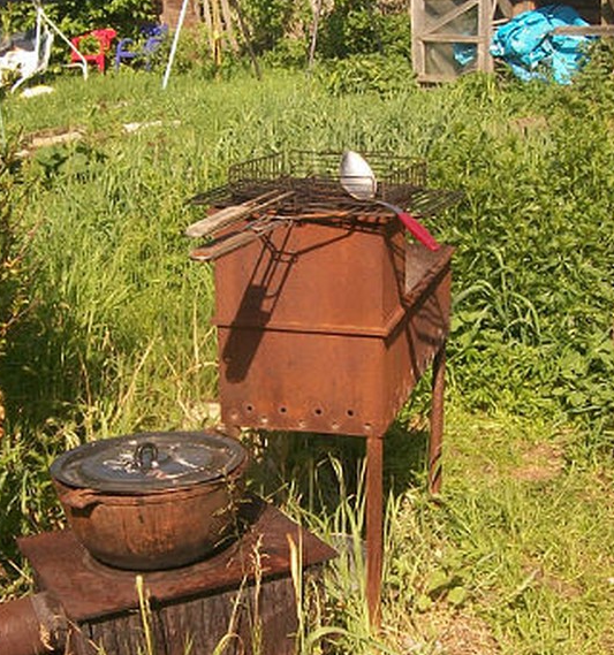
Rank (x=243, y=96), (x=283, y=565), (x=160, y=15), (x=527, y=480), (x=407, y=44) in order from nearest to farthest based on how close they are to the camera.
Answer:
(x=283, y=565) → (x=527, y=480) → (x=243, y=96) → (x=407, y=44) → (x=160, y=15)

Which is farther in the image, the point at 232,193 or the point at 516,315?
the point at 516,315

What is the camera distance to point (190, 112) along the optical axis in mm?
12089

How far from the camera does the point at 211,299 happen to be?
6342 mm

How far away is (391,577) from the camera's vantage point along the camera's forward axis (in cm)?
440

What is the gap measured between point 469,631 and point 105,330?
2198mm

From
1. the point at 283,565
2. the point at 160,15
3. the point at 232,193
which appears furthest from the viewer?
the point at 160,15

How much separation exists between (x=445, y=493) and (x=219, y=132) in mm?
4820

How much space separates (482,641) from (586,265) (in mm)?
2518

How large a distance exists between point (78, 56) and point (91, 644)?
57.5 ft

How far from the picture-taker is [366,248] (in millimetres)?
3723

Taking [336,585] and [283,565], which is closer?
[283,565]

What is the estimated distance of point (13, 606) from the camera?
10.8 feet

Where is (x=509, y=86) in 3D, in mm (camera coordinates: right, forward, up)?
(2374, 14150, 2820)

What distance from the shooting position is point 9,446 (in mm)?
4348

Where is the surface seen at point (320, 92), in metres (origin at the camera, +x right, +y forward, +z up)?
(0.15, 12.99, 2.53)

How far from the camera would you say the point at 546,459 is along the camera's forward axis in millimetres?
5758

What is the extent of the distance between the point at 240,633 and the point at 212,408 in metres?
2.13

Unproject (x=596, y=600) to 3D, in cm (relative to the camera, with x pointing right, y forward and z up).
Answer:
(107, 450, -101)

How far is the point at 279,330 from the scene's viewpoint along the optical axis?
12.7 feet

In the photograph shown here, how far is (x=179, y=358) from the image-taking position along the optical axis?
5.73 metres

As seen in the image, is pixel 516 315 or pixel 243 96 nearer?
pixel 516 315

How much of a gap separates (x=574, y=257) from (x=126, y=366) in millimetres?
2394
